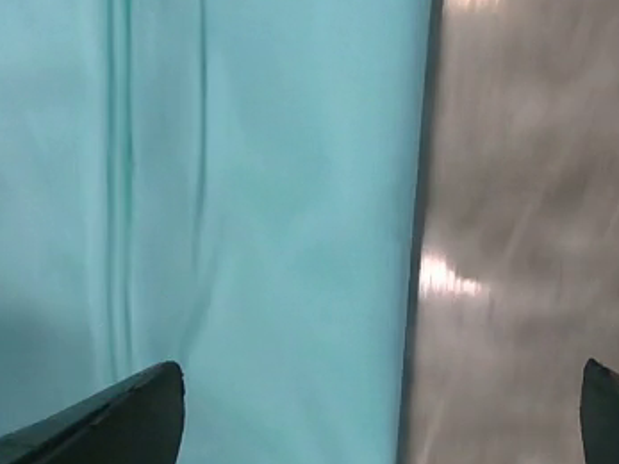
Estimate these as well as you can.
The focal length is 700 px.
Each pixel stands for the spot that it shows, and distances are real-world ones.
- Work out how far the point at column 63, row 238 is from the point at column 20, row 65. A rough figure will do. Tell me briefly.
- That's roughly 65 mm.
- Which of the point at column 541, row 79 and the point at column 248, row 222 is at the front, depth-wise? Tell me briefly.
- That would be the point at column 541, row 79.
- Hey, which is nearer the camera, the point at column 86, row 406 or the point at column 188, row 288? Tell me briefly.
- The point at column 86, row 406 is nearer.
